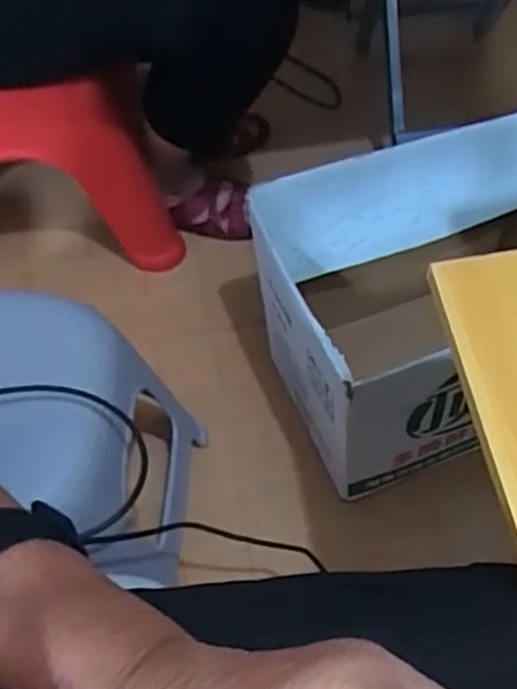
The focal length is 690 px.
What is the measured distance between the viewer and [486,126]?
87.6 cm

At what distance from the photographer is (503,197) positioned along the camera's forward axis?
92.5 cm

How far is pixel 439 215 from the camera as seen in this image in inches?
36.33

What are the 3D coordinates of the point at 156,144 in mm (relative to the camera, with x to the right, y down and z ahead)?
(-115, -235, 987)

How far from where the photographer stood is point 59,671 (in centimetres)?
22.1

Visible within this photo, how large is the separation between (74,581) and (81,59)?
0.746 metres

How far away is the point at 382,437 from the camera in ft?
2.503

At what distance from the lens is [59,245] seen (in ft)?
3.774

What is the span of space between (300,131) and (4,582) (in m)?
1.108

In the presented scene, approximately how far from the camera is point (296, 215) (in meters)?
0.859

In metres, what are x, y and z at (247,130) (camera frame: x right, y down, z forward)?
(-0.002, -0.330, 1.253)

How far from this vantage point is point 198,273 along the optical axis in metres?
1.129

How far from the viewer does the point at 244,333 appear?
3.479ft

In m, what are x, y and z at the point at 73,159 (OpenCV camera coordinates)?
(-0.213, -0.210, 0.978)

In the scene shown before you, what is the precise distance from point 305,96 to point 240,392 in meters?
0.539

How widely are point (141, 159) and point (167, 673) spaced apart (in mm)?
868

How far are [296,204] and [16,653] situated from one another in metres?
0.686
